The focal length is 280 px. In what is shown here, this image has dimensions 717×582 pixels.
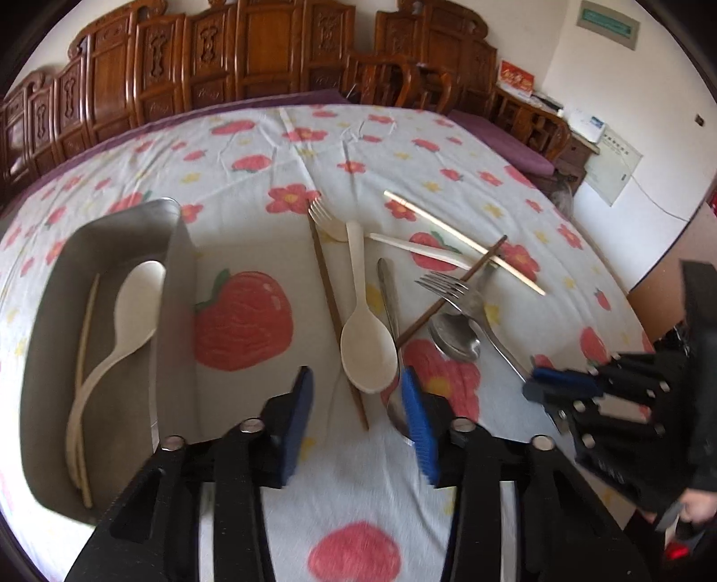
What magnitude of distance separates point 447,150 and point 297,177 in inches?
10.74

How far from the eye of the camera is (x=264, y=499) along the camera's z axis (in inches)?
4.43

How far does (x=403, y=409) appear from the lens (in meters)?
0.153

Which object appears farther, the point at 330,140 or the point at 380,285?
the point at 330,140

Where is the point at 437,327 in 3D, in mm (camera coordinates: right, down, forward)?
(53, 15, 181)

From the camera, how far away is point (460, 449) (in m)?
0.072

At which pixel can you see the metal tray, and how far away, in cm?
(176, 287), 13.4 cm

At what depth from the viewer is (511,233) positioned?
0.279 meters

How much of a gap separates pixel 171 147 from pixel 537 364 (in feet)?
1.787

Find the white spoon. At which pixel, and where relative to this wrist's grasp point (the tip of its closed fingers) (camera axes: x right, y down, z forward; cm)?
[364,344], offset (0.4, -1.0, 3.9)

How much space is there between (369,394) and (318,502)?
70 millimetres

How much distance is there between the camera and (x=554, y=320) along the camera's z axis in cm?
21.3

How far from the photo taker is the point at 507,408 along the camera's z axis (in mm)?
161

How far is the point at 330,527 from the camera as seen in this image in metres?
0.109

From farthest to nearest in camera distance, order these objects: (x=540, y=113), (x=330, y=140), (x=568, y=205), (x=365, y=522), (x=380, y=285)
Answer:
(x=568, y=205), (x=540, y=113), (x=330, y=140), (x=380, y=285), (x=365, y=522)

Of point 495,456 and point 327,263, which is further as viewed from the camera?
point 327,263

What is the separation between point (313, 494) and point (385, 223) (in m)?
0.223

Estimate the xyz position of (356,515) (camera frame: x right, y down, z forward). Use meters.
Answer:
(-0.001, 0.112, 0.115)

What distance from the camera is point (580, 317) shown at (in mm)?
223

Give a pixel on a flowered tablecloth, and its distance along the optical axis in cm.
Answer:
[403,148], 36.3 cm
